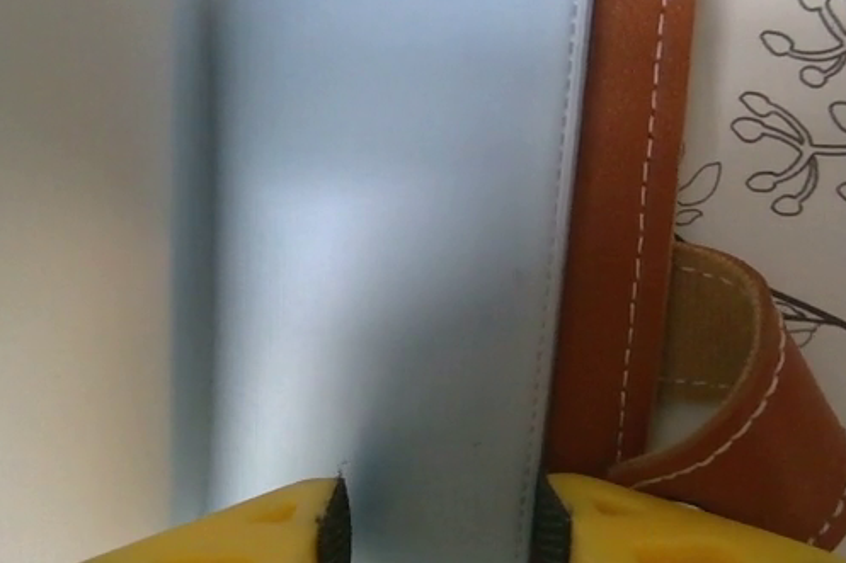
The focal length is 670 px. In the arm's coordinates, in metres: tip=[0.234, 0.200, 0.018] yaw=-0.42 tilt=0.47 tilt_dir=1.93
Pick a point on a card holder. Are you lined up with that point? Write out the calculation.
Card holder: pixel (400, 87)
Going straight down, the gripper lands at: (445, 506)
Offset right in the picture ≈ -0.004 m
Offset up in the picture ≈ 0.057 m
Picture right, in the arm's axes = (cos(yaw), sin(yaw)) = (cos(-0.42), sin(-0.42)) = (0.913, -0.408)
Picture up, in the arm's axes = (-sin(yaw), cos(yaw)) = (0.408, 0.913)
Move = offset right × picture right + offset up × picture up = -0.004 × (0.913, -0.408) + 0.057 × (0.408, 0.913) = (0.020, 0.054) m
New position = tip + move = (0.234, 0.200) + (0.020, 0.054) = (0.254, 0.254) m
Length of the move = √(0.020² + 0.054²) = 0.058 m
Lined up (within 0.02 m)? 0.058 ≥ 0.02, so no
